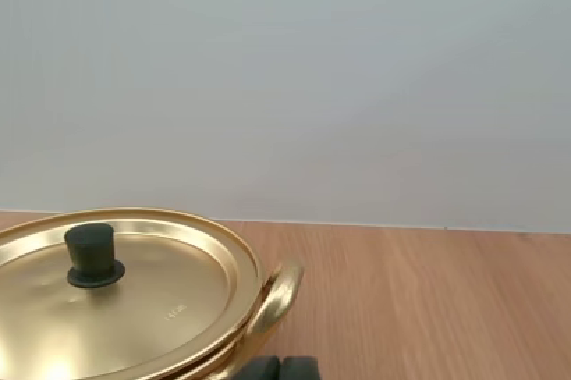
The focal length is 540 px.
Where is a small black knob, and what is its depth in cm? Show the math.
Pixel: (92, 254)
Opposite edges: (92, 223), (97, 286)
Apparent size = sqrt((97 - 92)^2 + (286 - 223)^2) = 63 px
Physical size ≈ 3.2 cm
Distance = focal length * physical size / apparent size = 540 * 3.2 / 63 = 27.4 cm
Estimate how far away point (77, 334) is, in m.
0.235
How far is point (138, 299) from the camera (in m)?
0.256
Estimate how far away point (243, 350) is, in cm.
24.5
